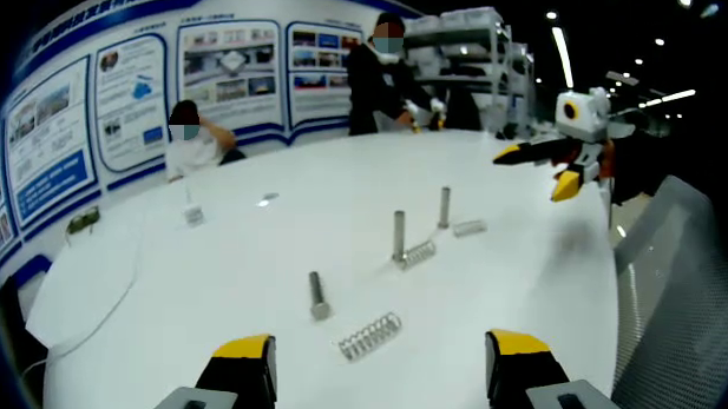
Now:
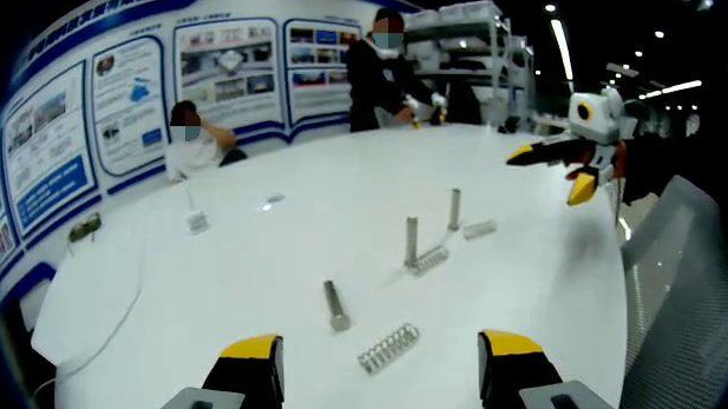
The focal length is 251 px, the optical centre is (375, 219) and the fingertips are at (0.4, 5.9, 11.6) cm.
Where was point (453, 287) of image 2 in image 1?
[440, 280]
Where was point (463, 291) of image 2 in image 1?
[449, 285]
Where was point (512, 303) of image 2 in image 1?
[501, 300]
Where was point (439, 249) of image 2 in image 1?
[427, 244]
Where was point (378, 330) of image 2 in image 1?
[360, 319]
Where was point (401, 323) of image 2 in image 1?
[384, 312]
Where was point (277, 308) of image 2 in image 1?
[264, 299]
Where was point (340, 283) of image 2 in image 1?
[325, 274]
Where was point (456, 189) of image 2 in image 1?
[446, 187]
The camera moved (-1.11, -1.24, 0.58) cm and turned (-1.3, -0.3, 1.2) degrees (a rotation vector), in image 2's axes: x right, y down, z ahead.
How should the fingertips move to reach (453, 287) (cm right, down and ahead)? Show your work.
Match in image 1: (440, 280)
Lens distortion: too large to triangulate
Estimated depth ≈ 23.9 cm
Right of the camera ≈ 7.9 cm
Down from the camera ≈ 6.8 cm
Offset = (right, down, depth) - fingertips = (7.9, 6.8, 23.9) - (0.4, 5.9, 11.6) = (7.5, 0.9, 12.3) cm
Would closing now pinch that exact spot? no
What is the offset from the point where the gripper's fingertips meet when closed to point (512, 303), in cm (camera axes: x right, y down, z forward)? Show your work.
Match in image 1: (501, 300)
Lens distortion: too large to triangulate
Estimated depth ≈ 20.8 cm
Right of the camera ≈ 13.3 cm
Down from the camera ≈ 8.2 cm
Offset = (right, down, depth) - fingertips = (13.3, 8.2, 20.8) - (0.4, 5.9, 11.6) = (12.9, 2.3, 9.2) cm
Would closing now pinch that exact spot? no
